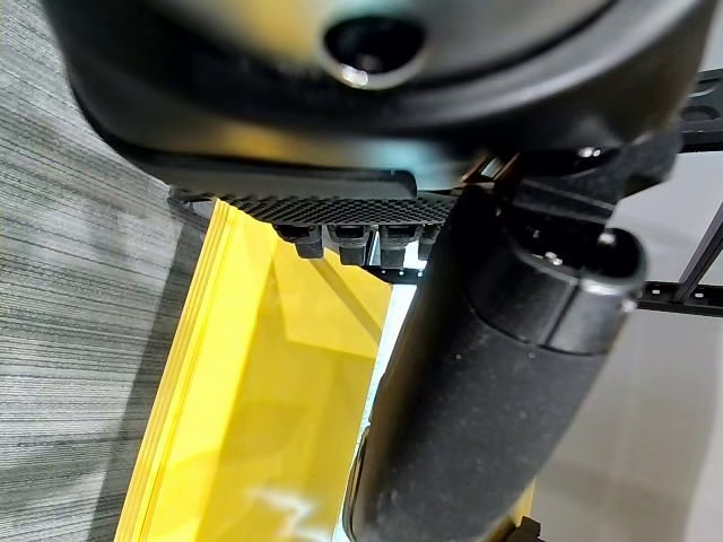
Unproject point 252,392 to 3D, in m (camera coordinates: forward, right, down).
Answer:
(0.517, -0.191, 0.164)

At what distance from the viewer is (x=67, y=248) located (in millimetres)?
476

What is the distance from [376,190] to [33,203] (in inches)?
23.56

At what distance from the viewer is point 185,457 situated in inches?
17.98

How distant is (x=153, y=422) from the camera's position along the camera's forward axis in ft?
1.47

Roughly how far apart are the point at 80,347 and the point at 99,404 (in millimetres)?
98

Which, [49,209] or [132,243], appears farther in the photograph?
[132,243]

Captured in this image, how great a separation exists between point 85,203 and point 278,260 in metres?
0.28

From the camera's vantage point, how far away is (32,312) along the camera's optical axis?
0.46 metres

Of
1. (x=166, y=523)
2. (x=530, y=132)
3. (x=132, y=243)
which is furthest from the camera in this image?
(x=132, y=243)

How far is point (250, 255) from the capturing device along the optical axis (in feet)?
1.59

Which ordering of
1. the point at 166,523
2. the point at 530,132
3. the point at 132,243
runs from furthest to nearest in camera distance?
1. the point at 132,243
2. the point at 166,523
3. the point at 530,132

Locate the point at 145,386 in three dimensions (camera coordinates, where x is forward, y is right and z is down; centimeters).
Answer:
(57.1, -38.9, 17.2)

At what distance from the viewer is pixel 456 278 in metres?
0.06

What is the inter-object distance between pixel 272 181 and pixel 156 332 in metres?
0.63

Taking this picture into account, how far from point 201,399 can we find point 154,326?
7.61 inches

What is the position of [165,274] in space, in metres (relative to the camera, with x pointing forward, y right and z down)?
(0.572, -0.356, -0.015)

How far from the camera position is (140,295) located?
549mm

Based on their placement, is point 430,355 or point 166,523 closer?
point 430,355

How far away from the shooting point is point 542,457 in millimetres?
69

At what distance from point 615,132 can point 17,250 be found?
0.64m

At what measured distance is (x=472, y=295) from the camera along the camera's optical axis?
60 mm

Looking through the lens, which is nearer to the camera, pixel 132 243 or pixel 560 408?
pixel 560 408
